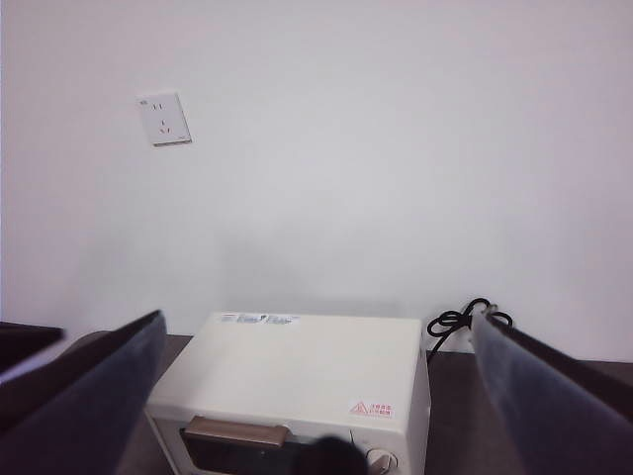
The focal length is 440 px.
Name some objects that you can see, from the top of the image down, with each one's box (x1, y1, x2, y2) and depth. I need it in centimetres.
white wall socket: [137, 93, 192, 146], 78.9 cm
black power cord: [427, 298, 513, 363], 82.4 cm
white toaster oven: [145, 313, 430, 475], 58.3 cm

